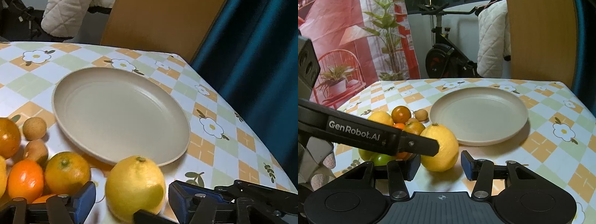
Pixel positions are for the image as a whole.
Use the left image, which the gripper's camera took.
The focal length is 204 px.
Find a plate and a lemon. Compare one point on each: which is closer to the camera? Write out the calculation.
Plate: pixel (71, 114), depth ≈ 24.9 cm
Lemon: pixel (135, 188), depth ≈ 15.5 cm
Compare the depths: 15.5 < 24.9
Closer to the camera: lemon
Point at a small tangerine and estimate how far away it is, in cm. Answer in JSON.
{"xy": [26, 179], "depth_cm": 15.1}
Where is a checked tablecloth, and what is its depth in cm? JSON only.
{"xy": [215, 128], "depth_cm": 36.7}
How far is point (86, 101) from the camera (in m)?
0.277
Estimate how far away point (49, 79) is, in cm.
29.6
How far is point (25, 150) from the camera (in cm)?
17.9
